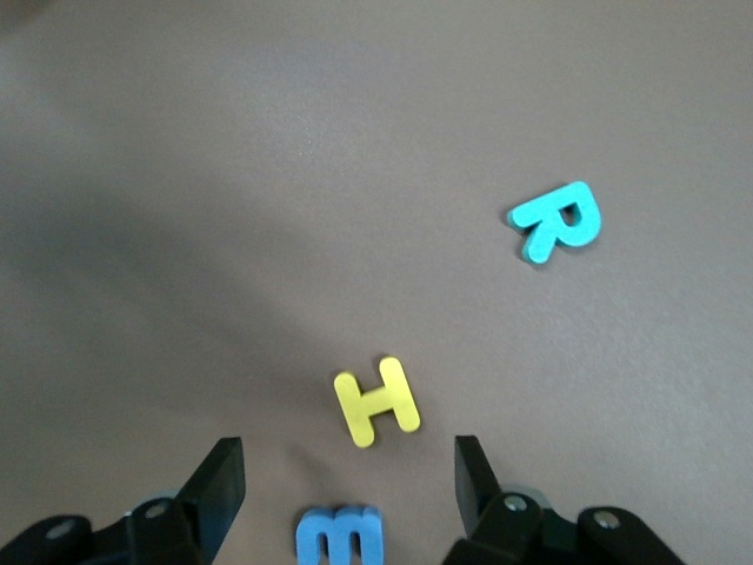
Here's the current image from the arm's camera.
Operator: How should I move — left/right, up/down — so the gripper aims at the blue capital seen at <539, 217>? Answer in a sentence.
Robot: Move the gripper 7.8 centimeters right and 8.4 centimeters up.
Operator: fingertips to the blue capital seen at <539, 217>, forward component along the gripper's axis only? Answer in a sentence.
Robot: That'd be 3.5 centimeters.
